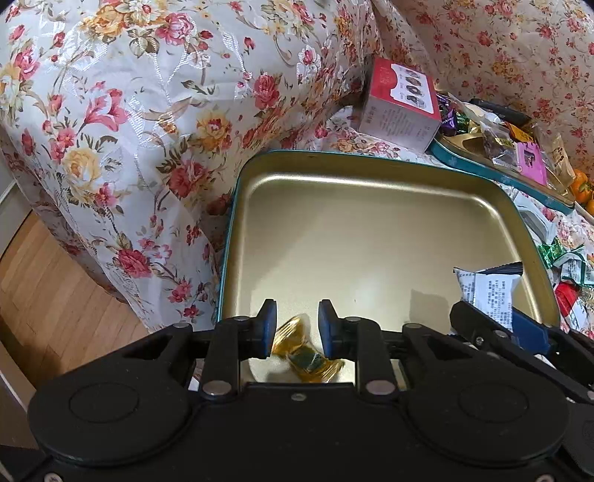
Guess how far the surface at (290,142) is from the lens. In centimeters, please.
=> The camera is 28.1 centimeters from the surface at (290,142).
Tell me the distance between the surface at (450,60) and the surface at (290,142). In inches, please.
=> I get 14.0 inches.
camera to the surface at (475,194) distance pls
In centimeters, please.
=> That's 28.9 centimeters.
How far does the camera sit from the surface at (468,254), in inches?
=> Depth: 9.8 inches.
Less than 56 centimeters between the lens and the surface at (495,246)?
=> yes
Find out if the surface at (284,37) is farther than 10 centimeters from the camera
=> yes
